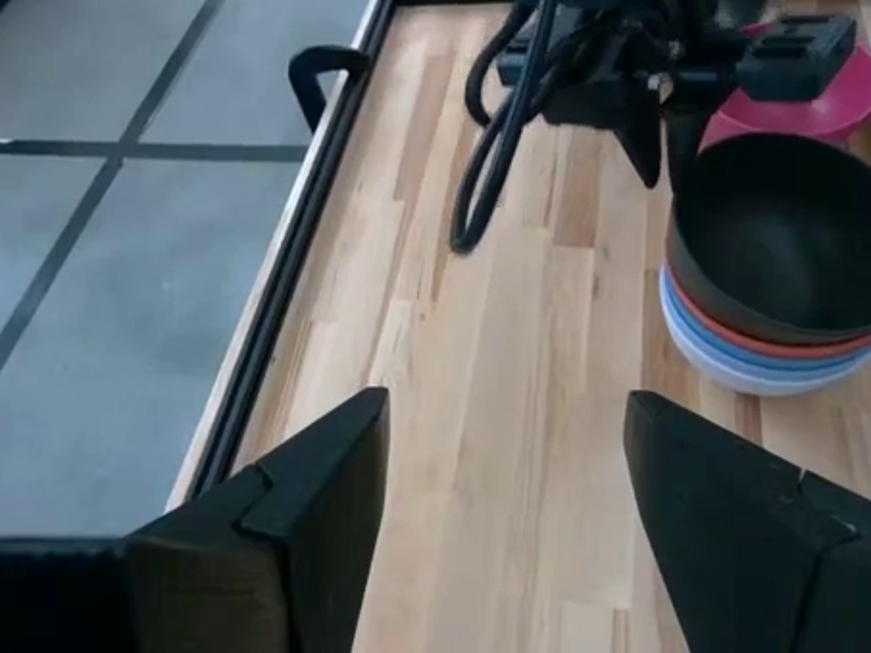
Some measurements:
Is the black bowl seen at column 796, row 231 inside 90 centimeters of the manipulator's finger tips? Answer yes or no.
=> Yes
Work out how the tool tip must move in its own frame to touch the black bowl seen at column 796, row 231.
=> 23.0 centimeters to the right, 4.2 centimeters down and 34.3 centimeters forward
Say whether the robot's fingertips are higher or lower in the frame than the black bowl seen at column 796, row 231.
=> Lower
